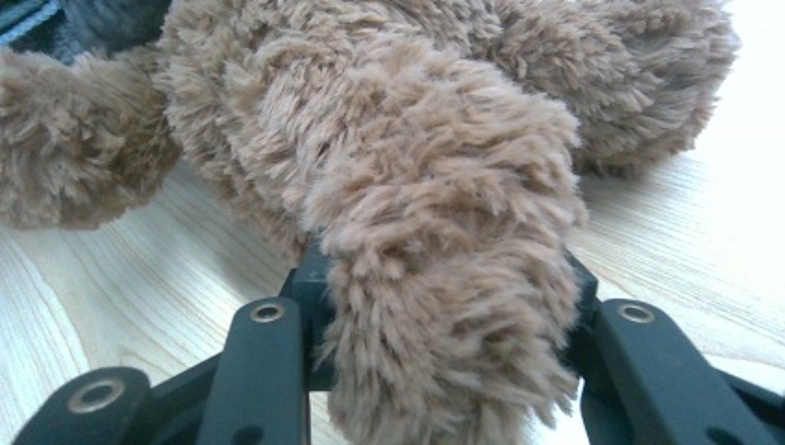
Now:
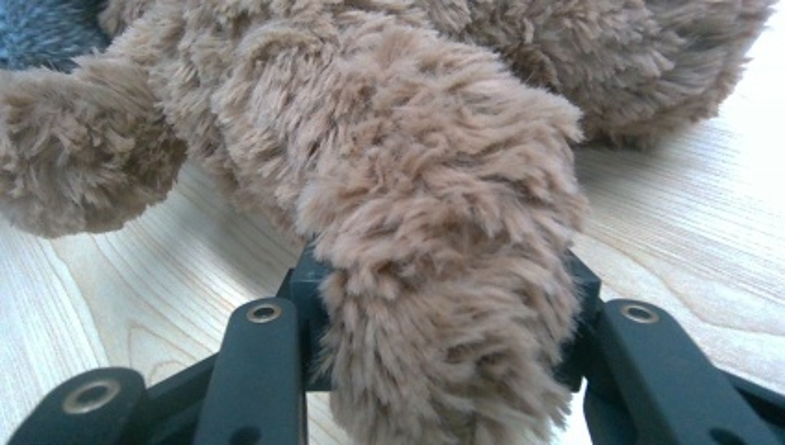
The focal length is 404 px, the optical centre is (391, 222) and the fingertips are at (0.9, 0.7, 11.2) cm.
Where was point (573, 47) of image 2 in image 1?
[562, 83]
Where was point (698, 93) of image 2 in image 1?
[676, 127]
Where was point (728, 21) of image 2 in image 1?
[699, 64]
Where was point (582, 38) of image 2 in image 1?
[570, 75]
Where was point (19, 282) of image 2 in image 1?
[3, 307]
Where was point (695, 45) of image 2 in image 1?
[670, 85]
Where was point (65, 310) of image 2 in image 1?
[52, 337]
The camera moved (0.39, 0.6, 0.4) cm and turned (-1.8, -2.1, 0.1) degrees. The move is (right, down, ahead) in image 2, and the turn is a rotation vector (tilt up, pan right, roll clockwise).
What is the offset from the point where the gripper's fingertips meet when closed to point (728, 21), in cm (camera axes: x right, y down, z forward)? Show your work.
In image 1: (699, 64)
Lens distortion: small
Without the rotation = (699, 64) rotated by (1.8, 2.1, -0.1) degrees = (727, 44)
Parallax in y = 44 - 21 = 23 px
Pixels from centre = 44 - 222 = -178 px
Depth = (focal length × move down - pixels from centre × move ahead) / parallax = (404 × 0.6 - (-178) × 0.4) / 23 = (242.4 - (-71.2)) / 23 = 313.6 / 23 = 13.6 cm
Right of the camera = (x - centre x) × depth / focal length = (728 - 391) × 13.6 / 404 = 11.3 cm
Down from the camera = (y - centre y) × depth / focal length = (21 - 222) × 13.6 / 404 = -6.8 cm
Offset = (right, down, depth) - fingertips = (11.3, -6.8, 13.6) - (0.9, 0.7, 11.2) = (10.4, -7.5, 2.4) cm
Would the fingertips close on that exact spot? no
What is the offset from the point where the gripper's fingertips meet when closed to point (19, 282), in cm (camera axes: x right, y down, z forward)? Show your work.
In image 1: (3, 307)
Lens distortion: small
Without the rotation = (3, 307) rotated by (1.8, 2.1, -0.1) degrees = (33, 292)
Parallax in x = 33 - 19 = 14 px
Pixels from centre = 33 - 391 = -358 px
Depth = (focal length × move right - pixels from centre × move ahead) / parallax = (404 × 0.39 - (-358) × 0.4) / 14 = (157.56 - (-143.2)) / 14 = 300.76 / 14 = 21.5 cm
Right of the camera ≈ -20.0 cm
Down from the camera ≈ 3.3 cm
Offset = (right, down, depth) - fingertips = (-20.0, 3.3, 21.5) - (0.9, 0.7, 11.2) = (-20.9, 2.6, 10.3) cm
Would the fingertips close on that exact spot? no
